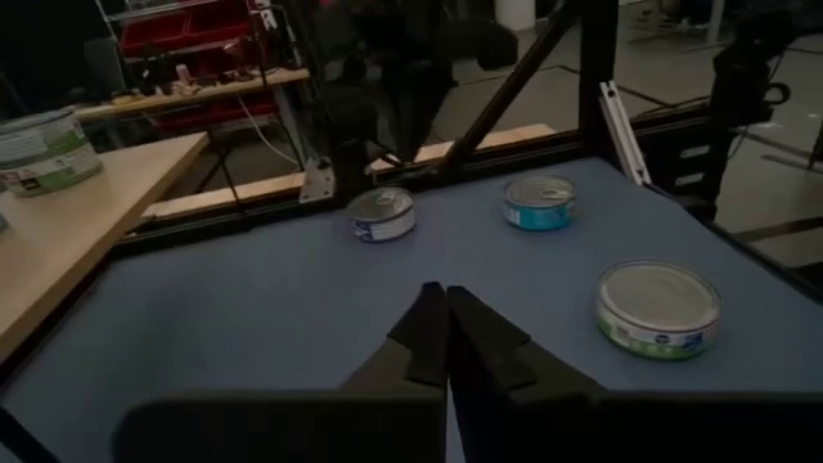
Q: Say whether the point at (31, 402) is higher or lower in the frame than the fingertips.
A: lower
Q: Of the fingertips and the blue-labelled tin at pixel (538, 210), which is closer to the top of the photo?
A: the blue-labelled tin at pixel (538, 210)
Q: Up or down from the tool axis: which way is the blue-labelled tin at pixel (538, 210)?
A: down
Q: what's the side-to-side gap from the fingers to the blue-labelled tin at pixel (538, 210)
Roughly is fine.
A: right: 13 cm
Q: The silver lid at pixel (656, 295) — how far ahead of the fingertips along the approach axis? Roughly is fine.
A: about 19 cm
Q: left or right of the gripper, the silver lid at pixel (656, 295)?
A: right
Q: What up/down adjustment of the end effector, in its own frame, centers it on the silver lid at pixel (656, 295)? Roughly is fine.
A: down: 10 cm
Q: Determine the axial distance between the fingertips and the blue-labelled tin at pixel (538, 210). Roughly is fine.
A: about 35 cm
